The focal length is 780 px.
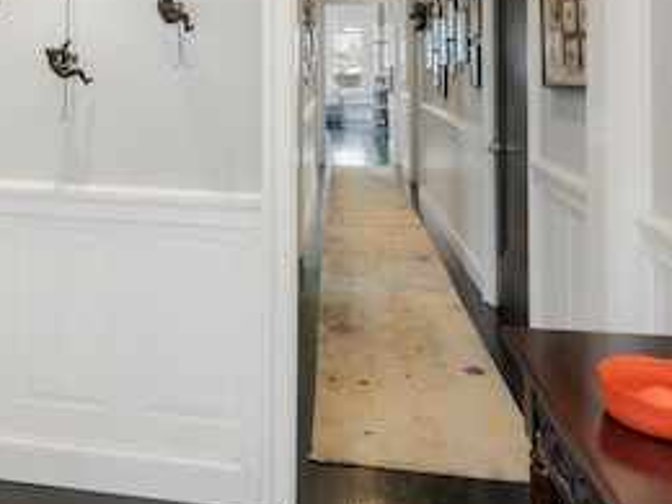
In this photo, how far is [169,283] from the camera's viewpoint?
2.46 m

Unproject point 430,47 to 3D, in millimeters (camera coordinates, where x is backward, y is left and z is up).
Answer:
(-7345, -848, 1913)

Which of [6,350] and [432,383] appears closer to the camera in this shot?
[6,350]

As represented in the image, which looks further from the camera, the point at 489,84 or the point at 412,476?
the point at 489,84

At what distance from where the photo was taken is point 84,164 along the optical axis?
7.88 ft

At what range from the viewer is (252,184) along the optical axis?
7.85 feet

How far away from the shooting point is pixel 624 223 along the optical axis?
244 cm

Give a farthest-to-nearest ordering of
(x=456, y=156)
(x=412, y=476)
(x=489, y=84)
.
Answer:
(x=456, y=156)
(x=489, y=84)
(x=412, y=476)

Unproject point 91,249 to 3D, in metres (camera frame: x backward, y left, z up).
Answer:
(-2.45, 0.79, 0.01)

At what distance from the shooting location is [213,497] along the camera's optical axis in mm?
2519

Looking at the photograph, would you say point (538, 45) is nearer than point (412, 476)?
No

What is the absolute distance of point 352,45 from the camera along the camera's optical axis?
17.6 meters

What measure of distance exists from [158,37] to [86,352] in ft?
3.41

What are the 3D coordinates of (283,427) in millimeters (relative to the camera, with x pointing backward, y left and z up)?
(-2478, 177, -520)

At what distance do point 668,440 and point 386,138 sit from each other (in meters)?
13.4

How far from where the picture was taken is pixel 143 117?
237 cm

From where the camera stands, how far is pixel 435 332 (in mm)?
4251

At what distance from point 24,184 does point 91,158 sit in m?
0.24

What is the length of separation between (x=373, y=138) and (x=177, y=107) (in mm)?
13004

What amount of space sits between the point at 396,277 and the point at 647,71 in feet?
10.0

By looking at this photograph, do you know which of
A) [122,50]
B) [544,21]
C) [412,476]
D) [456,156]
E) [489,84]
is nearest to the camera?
[122,50]

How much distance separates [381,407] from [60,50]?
1879mm

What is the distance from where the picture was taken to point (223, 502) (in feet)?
8.26
